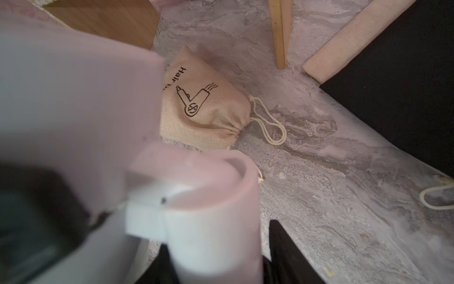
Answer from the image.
* **the beige pouch seen at (205, 111) horizontal side vs hand:** Left.
* **up-down alignment to the beige pouch seen at (205, 111), tool frame:** Up: 1.0 cm.
* **the beige drawstring seen at (275, 142) left/right from fingers:** Right: 8.0 cm.
* **viewer distance to the beige pouch seen at (205, 111):** 25.7 cm.
